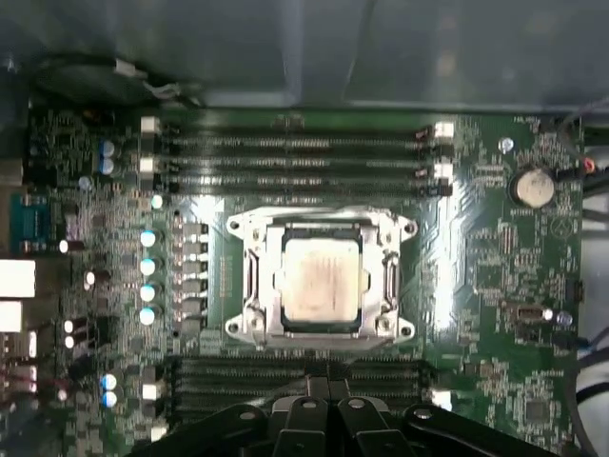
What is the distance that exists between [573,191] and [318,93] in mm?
151

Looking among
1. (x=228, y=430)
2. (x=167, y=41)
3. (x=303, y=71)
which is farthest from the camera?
(x=303, y=71)

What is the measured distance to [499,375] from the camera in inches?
8.20

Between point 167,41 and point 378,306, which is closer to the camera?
point 167,41

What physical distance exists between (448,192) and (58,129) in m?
0.213

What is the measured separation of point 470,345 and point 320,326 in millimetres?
85

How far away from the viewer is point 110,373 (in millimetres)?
202

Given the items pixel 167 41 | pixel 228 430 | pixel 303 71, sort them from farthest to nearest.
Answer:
1. pixel 303 71
2. pixel 167 41
3. pixel 228 430

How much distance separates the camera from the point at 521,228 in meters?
0.208

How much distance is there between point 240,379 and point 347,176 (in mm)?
126

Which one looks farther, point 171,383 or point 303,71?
point 171,383

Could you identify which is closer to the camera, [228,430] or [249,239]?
[228,430]

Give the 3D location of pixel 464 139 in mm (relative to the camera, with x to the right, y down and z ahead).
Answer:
(89, -52, 207)

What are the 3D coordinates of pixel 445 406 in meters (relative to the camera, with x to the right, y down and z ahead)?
(0.073, 0.088, 0.192)

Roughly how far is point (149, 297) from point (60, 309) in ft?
0.181

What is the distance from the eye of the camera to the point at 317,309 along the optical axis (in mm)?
200

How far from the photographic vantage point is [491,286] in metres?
0.208

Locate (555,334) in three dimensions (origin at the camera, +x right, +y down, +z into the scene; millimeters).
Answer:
(141, 56, 208)

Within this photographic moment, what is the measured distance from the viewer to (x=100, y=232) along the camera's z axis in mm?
208

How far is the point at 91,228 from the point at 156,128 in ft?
0.225

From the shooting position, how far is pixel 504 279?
0.684 ft

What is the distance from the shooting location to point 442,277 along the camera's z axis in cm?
20.8

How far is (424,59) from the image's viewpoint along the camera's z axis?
0.479ft
